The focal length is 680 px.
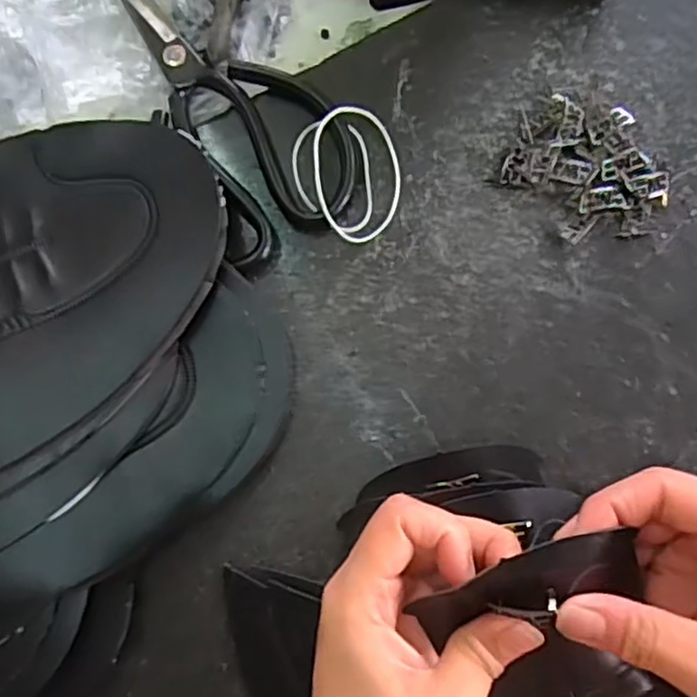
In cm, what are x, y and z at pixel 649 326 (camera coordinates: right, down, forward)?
(14.3, -1.0, 32.6)

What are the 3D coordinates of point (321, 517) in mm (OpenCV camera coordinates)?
(-13, 82, 327)

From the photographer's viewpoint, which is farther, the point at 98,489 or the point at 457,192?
the point at 457,192

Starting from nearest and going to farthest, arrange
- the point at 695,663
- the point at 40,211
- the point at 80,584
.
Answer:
the point at 695,663 → the point at 80,584 → the point at 40,211

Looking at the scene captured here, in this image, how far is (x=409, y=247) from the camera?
0.342 m

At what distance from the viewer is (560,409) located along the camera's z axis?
0.325 m

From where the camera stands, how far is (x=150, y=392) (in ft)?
1.031

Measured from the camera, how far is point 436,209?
0.343 meters

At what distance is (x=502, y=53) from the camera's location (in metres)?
0.351

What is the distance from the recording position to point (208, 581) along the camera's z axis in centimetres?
32.6

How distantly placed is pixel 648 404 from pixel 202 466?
0.695ft

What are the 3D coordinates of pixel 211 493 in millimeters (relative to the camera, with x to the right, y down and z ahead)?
(-66, 69, 323)

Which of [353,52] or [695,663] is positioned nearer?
[695,663]

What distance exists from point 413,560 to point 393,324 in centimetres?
12.8

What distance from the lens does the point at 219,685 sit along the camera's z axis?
318 millimetres

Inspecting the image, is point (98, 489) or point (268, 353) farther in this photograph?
point (268, 353)

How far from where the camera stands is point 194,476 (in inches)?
12.54

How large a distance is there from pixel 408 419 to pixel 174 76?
0.707 feet

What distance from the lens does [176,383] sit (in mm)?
319

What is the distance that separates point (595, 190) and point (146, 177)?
0.717ft

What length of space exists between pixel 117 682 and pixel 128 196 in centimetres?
23.2

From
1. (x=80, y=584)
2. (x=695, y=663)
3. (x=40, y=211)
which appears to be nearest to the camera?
(x=695, y=663)

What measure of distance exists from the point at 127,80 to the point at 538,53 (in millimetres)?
210
